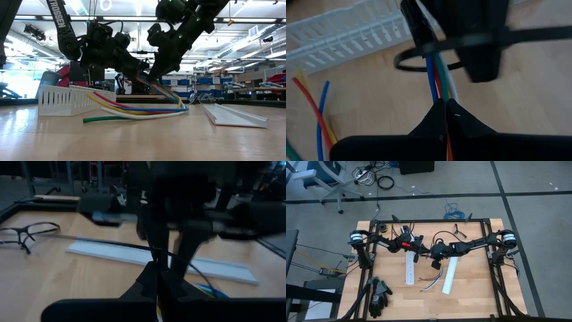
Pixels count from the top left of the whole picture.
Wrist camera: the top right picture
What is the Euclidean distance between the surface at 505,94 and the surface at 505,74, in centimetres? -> Straight-line distance, the surface at 505,94 to the surface at 505,74: 3.0 cm.
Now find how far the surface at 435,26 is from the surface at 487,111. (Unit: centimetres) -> From the surface at 487,111 to the surface at 435,26 it is 14.0 cm.
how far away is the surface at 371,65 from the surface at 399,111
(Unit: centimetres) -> A string stretched from the surface at 399,111 to the surface at 371,65 would measure 8.3 cm.
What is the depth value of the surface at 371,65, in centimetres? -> Seen from the camera, the surface at 371,65 lies at a depth of 21.9 cm.
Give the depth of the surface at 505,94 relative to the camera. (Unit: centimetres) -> From the viewpoint of this photo, the surface at 505,94 is 18.9 cm away.
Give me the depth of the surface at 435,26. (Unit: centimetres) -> The distance from the camera to the surface at 435,26 is 21.6 cm.
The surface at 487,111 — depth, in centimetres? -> The surface at 487,111 sits 18.3 cm from the camera.
